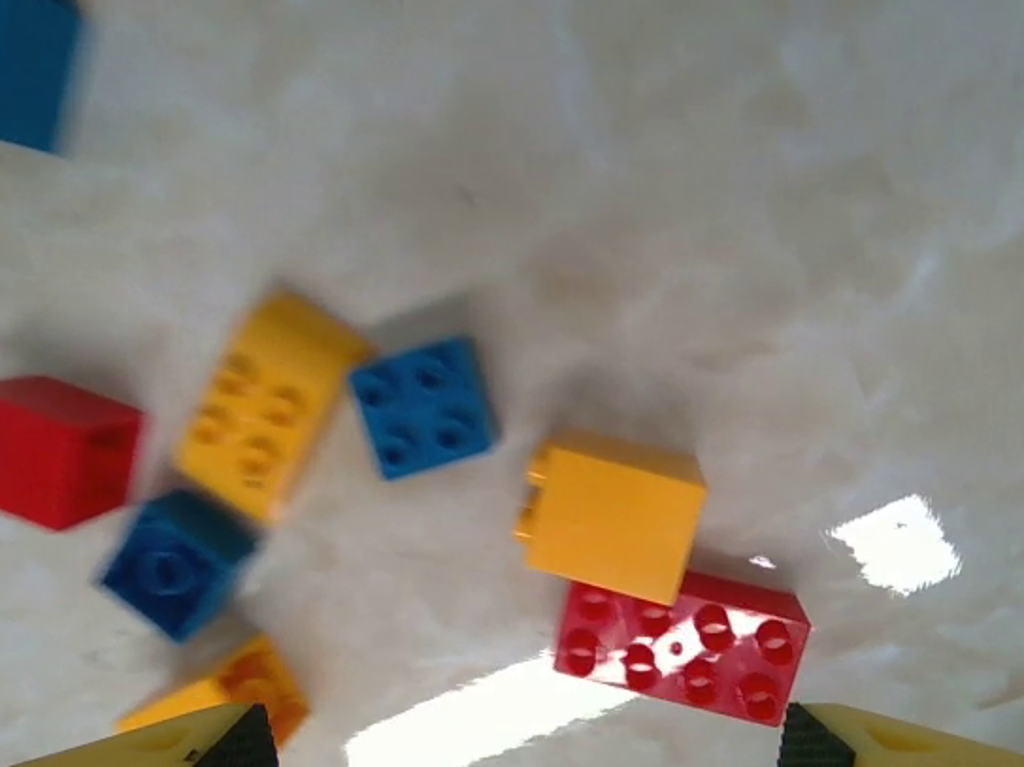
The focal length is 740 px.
Prompt: Is the yellow-orange lego seen at (610, 517)'s pixel column index in the image lower than the blue lego seen at (421, 396)'s?
Response: no

Prompt: Which side of the yellow-orange lego seen at (610, 517), right or left from the camera's view, is nearer to the blue lego seen at (421, 396) for a hand to reach in?
Response: left

Prompt: Reading the photo as a north-up map, which of the blue lego seen at (421, 396) or the yellow-orange lego seen at (610, 517) would you reach first when walking in from its northern edge?
Response: the blue lego

